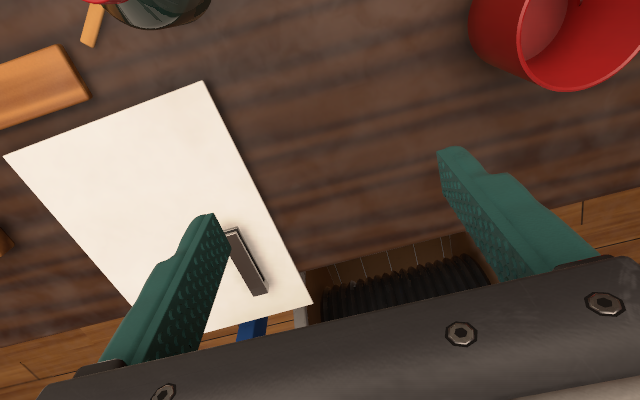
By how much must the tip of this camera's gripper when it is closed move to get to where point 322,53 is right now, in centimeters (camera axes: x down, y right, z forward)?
(-13.3, -0.1, 17.6)

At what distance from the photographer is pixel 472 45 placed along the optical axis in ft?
1.054

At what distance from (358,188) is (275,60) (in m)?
0.155

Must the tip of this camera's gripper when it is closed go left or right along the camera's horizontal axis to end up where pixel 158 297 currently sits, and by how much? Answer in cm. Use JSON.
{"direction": "left", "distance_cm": 5.2}

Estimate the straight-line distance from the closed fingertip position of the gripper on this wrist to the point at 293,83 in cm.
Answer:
22.0

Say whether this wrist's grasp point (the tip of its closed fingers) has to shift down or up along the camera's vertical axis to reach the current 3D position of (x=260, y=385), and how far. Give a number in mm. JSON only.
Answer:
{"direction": "down", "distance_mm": 29}

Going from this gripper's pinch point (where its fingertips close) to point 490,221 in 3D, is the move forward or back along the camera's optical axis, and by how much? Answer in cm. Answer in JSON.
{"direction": "back", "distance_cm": 5.4}

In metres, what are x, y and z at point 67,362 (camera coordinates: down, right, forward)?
(0.720, -1.119, 1.618)

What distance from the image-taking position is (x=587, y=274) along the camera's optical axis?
58 millimetres

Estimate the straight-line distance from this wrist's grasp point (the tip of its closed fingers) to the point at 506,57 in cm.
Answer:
20.1

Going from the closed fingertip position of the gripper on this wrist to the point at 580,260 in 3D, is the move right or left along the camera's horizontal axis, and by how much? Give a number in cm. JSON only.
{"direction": "right", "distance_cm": 5.1}

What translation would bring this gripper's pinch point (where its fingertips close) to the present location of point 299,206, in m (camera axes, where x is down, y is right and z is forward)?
(0.006, -0.026, 0.252)

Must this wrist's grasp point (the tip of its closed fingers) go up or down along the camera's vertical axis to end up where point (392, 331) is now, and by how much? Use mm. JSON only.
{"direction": "down", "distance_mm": 20}

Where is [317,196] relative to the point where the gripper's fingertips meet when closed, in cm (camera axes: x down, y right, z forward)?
(-0.5, -0.6, 24.7)

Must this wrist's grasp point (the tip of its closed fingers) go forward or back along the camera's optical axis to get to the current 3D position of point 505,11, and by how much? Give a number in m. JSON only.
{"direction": "forward", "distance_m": 0.098}

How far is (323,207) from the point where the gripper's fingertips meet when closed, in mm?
254

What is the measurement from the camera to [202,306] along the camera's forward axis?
0.405 feet

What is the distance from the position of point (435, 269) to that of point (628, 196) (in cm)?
91.5

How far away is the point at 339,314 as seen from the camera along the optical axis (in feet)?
2.712

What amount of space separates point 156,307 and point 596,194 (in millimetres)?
465
